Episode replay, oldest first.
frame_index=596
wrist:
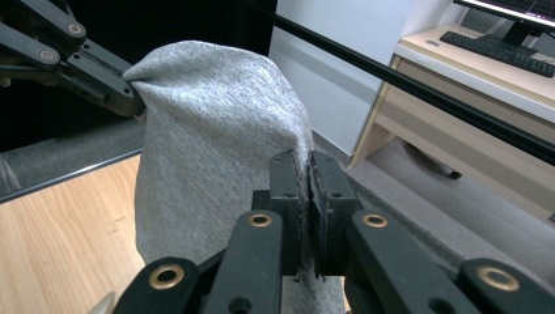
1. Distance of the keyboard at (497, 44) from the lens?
123.5 cm
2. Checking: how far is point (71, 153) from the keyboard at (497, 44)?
206.4 cm
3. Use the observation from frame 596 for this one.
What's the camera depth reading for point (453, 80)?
109.0 cm
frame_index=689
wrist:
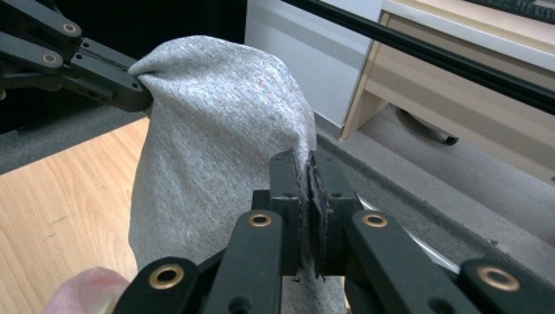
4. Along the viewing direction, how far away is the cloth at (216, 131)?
12.6 cm
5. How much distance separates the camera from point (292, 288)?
9.4 cm
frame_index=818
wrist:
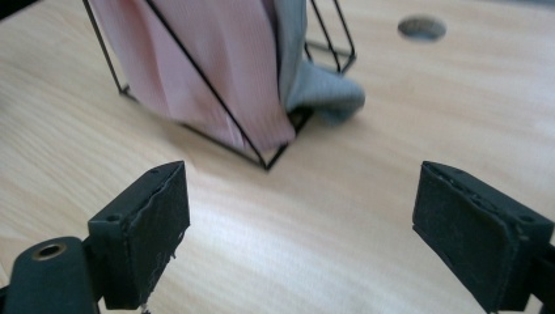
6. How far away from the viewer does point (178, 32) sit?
16.5 cm
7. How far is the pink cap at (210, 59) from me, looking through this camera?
17.6 cm
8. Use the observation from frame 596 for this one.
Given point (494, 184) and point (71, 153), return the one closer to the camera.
Point (494, 184)
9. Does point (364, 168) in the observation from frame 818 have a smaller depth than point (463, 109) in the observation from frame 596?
Yes
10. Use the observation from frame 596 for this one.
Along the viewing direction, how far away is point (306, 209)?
9.5 cm
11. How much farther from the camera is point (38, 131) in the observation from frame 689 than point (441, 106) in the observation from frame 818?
110.9 cm
